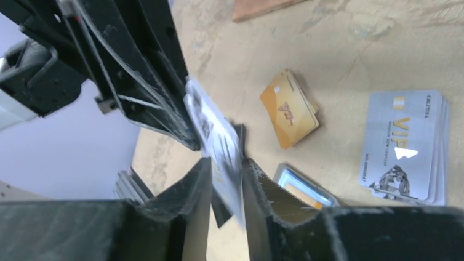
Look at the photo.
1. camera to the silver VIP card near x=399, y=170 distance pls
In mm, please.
216 millimetres, roughly.
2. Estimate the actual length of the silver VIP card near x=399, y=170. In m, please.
0.088 metres or so.
